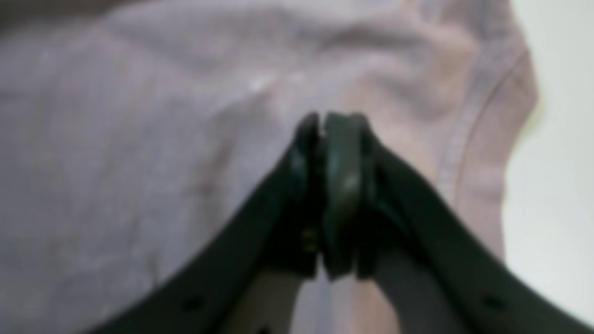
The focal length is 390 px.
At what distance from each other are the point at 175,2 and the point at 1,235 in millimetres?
112

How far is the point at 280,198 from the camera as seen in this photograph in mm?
87

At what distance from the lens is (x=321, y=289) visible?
0.148 meters

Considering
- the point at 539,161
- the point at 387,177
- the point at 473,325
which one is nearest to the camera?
the point at 473,325

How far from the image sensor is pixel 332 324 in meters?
0.146

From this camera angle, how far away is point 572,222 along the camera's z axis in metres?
0.145

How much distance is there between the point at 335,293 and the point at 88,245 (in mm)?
95

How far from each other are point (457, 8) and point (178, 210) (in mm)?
141

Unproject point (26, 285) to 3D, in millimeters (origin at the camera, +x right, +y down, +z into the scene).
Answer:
(-100, 45, 158)

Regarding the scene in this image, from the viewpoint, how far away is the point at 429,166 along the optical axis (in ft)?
0.496

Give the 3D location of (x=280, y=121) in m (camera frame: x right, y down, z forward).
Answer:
(-0.006, -0.018, 0.159)

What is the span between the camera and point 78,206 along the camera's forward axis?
0.160 m

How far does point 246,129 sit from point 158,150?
3.5 cm

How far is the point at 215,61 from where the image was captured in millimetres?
165

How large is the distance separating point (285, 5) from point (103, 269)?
0.126 metres

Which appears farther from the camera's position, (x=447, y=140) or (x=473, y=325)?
(x=447, y=140)

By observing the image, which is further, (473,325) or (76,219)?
(76,219)

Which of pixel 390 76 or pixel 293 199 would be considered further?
pixel 390 76

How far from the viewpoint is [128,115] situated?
0.163 meters

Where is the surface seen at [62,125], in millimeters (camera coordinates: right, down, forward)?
(-90, -16, 163)

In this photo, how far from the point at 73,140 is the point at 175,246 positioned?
0.189 feet

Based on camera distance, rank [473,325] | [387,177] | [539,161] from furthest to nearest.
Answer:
[539,161] → [387,177] → [473,325]

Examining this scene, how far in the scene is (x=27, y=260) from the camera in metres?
0.159
